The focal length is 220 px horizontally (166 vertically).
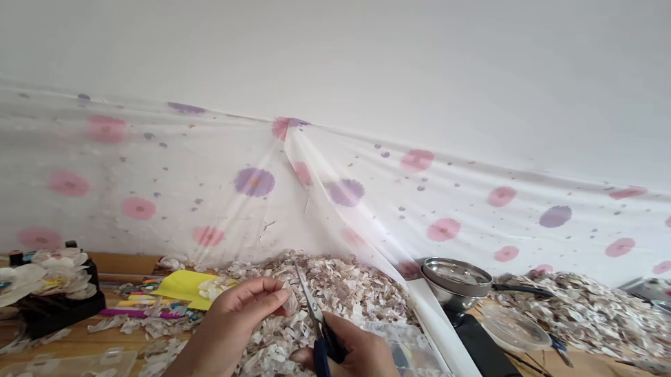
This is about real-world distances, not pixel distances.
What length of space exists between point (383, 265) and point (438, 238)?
0.716 feet

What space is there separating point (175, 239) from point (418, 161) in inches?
26.19

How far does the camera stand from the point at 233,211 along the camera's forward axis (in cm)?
50.6

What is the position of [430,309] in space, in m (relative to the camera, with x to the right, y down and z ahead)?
(0.218, 0.373, 0.501)

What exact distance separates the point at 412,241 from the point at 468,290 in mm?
183

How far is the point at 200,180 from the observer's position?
18.56 inches

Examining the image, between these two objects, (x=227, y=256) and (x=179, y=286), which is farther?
(x=227, y=256)

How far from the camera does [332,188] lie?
520 millimetres

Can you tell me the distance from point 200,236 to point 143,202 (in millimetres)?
168

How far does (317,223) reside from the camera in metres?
0.547

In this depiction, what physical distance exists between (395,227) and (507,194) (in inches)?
12.63

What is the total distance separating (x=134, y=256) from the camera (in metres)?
0.480

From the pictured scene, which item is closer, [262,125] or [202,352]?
[202,352]

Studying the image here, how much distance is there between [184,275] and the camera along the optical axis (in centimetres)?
45.4

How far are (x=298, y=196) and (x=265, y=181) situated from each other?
9.0 cm

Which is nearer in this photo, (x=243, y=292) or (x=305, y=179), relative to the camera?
(x=243, y=292)

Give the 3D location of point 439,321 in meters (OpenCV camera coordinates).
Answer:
(0.226, 0.386, 0.473)

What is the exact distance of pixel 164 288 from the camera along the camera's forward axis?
420 millimetres

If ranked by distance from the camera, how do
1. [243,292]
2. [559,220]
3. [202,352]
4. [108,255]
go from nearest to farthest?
[202,352] < [243,292] < [108,255] < [559,220]

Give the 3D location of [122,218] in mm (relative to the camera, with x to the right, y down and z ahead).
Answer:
(-523, 98, 474)

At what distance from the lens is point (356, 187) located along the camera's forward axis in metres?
0.538

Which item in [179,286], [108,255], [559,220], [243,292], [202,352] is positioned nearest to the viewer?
[202,352]

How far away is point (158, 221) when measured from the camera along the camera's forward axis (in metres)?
0.487
